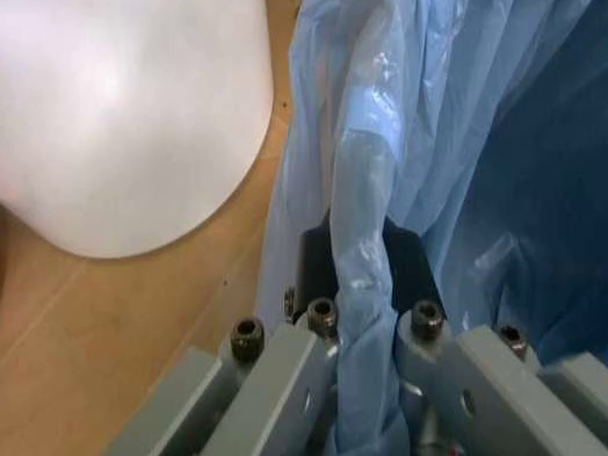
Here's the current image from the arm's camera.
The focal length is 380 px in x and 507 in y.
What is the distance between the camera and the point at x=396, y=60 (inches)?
About 3.7 in
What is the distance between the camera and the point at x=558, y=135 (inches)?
About 7.9 in
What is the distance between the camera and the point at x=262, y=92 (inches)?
About 17.3 in
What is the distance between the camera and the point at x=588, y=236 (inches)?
About 8.7 in
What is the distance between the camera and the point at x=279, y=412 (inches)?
About 2.8 in
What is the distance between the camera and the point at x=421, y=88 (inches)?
About 4.7 in
